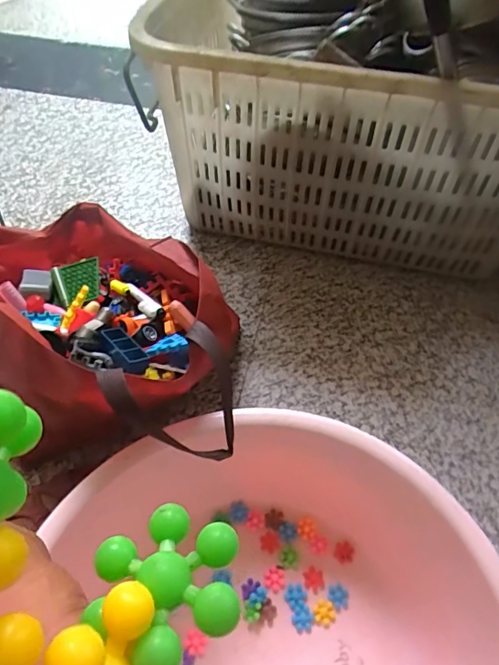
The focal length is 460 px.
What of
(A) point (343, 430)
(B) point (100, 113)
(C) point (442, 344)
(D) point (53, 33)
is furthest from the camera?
(D) point (53, 33)

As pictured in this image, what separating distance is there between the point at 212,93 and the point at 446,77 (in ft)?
1.05

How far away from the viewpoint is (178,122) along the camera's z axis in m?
0.77

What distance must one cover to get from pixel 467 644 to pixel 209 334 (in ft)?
1.48

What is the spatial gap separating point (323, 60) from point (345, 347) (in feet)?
1.45

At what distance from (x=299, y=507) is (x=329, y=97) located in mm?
565

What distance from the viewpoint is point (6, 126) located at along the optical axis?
123.6cm

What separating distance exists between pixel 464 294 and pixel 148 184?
28.50 inches

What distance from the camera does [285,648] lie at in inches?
21.60

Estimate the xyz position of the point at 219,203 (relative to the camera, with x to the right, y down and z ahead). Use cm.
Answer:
(-5.6, -24.2, 86.7)

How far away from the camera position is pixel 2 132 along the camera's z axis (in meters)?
1.21

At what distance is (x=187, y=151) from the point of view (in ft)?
2.67

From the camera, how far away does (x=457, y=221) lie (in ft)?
2.50

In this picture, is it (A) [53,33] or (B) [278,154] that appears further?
(A) [53,33]

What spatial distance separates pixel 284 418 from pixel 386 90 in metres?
0.45

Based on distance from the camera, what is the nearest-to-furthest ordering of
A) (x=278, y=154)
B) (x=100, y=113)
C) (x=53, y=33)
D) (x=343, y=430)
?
1. (x=343, y=430)
2. (x=278, y=154)
3. (x=100, y=113)
4. (x=53, y=33)

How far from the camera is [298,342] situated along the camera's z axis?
805 millimetres

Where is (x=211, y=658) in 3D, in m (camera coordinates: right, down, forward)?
(-0.044, 0.380, 0.539)

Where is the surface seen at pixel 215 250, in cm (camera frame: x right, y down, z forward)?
(-6.9, -16.7, 93.5)

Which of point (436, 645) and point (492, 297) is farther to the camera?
point (492, 297)

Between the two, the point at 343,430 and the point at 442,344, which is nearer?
the point at 343,430

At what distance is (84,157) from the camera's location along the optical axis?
1.14 m

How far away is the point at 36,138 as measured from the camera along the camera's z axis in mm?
1189
